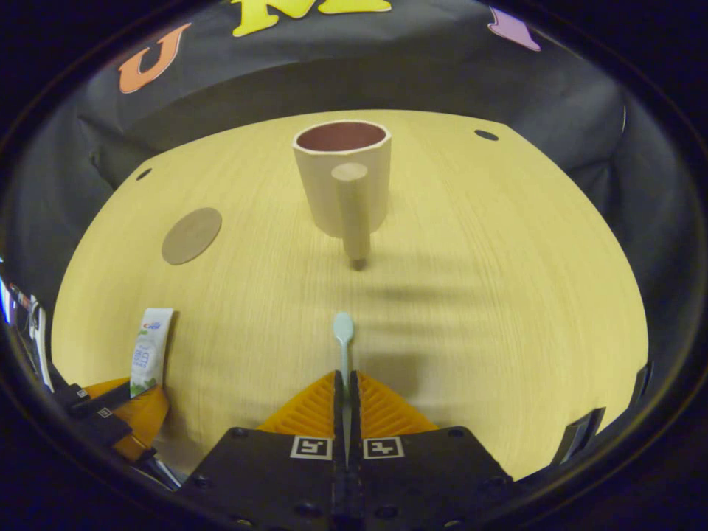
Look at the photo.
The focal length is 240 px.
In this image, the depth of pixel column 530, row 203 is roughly 0.247 m.
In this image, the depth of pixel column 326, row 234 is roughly 0.227 m.
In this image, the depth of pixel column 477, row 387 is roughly 0.139 m.
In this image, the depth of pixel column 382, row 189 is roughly 0.185 m.
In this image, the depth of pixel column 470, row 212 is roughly 0.237 m.
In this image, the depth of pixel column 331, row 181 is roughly 0.161 m.
